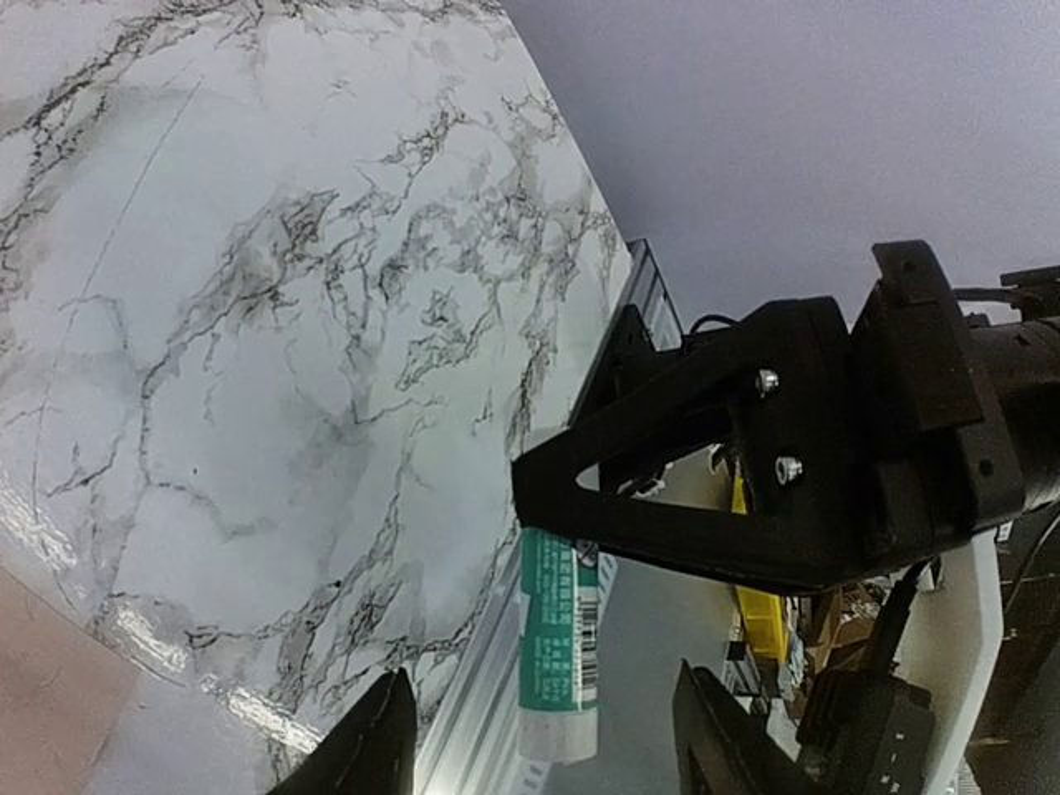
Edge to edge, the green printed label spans 1.7 centimetres.
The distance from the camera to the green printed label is 12.4 centimetres.
